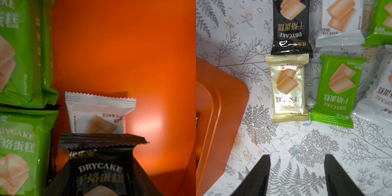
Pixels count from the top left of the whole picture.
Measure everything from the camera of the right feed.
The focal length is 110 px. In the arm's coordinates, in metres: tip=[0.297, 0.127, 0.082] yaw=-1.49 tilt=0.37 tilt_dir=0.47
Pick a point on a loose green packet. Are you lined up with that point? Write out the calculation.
Loose green packet: pixel (337, 89)
Where the gripper would land: (304, 128)
Gap right in the picture ≈ 0.040 m
Gap up in the picture ≈ 0.055 m
Picture right, in the arm's axes = (cos(yaw), sin(yaw)) = (cos(-1.49), sin(-1.49)) = (0.081, -0.997)
Picture up, in the arm's axes = (-sin(yaw), cos(yaw)) = (0.997, 0.081)
Move = gap right × picture right + gap up × picture up = 0.040 × (0.081, -0.997) + 0.055 × (0.997, 0.081) = (0.058, -0.035) m
New position = tip + move = (0.297, 0.127) + (0.058, -0.035) = (0.355, 0.092) m
Length of the move = √(0.058² + (-0.035)²) = 0.068 m
Lined up (within 0.02 m)? 0.068 ≥ 0.02, so no
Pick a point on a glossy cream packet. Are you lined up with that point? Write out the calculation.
Glossy cream packet: pixel (288, 87)
Where the gripper would land: (304, 128)
Gap right in the picture ≈ -0.019 m
Gap up in the picture ≈ 0.057 m
Picture right, in the arm's axes = (cos(yaw), sin(yaw)) = (cos(-1.49), sin(-1.49)) = (0.081, -0.997)
Picture up, in the arm's axes = (-sin(yaw), cos(yaw)) = (0.997, 0.081)
Move = gap right × picture right + gap up × picture up = -0.019 × (0.081, -0.997) + 0.057 × (0.997, 0.081) = (0.055, 0.024) m
New position = tip + move = (0.297, 0.127) + (0.055, 0.024) = (0.352, 0.151) m
Length of the move = √(0.055² + 0.024²) = 0.060 m
Lined up (within 0.02 m)? 0.060 ≥ 0.02, so no
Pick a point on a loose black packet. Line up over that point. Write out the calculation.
Loose black packet: pixel (291, 28)
Where the gripper would land: (304, 128)
Gap right in the picture ≈ -0.015 m
Gap up in the picture ≈ 0.121 m
Picture right, in the arm's axes = (cos(yaw), sin(yaw)) = (cos(-1.49), sin(-1.49)) = (0.081, -0.997)
Picture up, in the arm's axes = (-sin(yaw), cos(yaw)) = (0.997, 0.081)
Move = gap right × picture right + gap up × picture up = -0.015 × (0.081, -0.997) + 0.121 × (0.997, 0.081) = (0.119, 0.025) m
New position = tip + move = (0.297, 0.127) + (0.119, 0.025) = (0.416, 0.152) m
Length of the move = √(0.119² + 0.025²) = 0.122 m
Lined up to begin with (within 0.02 m)? 0.122 ≥ 0.02, so no
